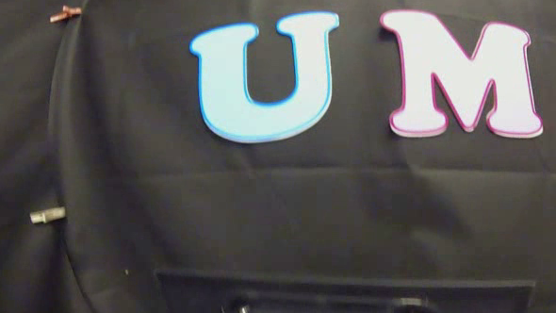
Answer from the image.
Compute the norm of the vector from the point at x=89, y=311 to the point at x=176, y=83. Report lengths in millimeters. 763 mm
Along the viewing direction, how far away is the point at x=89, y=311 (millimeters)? 684 mm
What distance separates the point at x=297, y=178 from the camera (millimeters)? 629 mm
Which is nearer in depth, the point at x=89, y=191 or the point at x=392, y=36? The point at x=392, y=36
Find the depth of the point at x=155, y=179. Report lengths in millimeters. 719 mm
